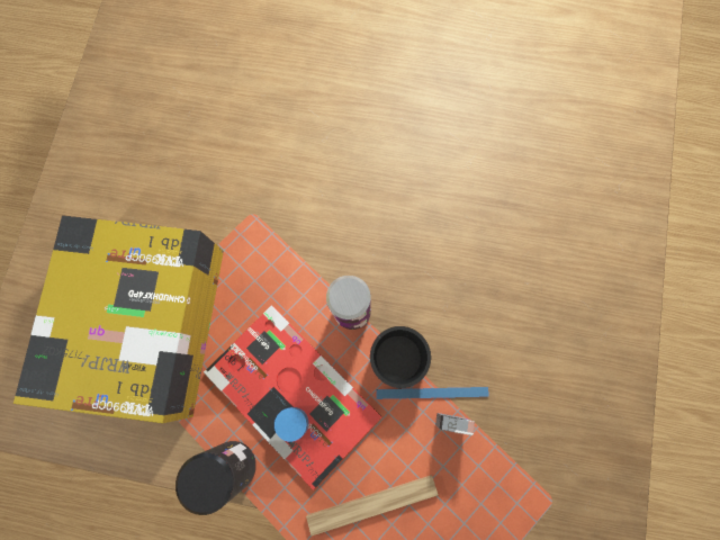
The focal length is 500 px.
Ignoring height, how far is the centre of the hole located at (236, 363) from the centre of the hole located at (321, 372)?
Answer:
12.0 cm
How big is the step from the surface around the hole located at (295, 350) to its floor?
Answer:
0.3 cm
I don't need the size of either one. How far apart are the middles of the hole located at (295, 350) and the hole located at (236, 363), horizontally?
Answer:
8.4 cm
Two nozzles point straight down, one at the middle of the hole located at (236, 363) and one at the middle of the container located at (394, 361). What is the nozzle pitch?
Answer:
22.7 cm
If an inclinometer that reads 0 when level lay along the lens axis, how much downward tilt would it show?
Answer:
78 degrees
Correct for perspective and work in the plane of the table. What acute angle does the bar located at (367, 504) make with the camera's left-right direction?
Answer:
17 degrees
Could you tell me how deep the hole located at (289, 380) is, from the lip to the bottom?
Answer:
0.5 cm
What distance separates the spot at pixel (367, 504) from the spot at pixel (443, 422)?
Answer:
15.6 cm
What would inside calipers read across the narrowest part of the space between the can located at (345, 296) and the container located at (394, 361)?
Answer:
2.6 cm
